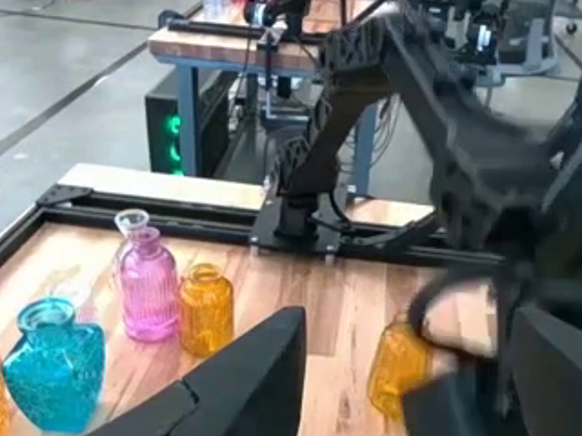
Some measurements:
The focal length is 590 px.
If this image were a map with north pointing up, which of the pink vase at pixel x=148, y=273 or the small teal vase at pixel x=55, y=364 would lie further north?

the pink vase

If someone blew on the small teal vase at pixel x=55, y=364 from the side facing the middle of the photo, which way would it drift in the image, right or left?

left

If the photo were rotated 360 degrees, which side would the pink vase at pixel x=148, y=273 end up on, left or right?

left

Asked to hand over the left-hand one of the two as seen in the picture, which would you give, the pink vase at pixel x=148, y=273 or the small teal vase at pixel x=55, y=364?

the small teal vase

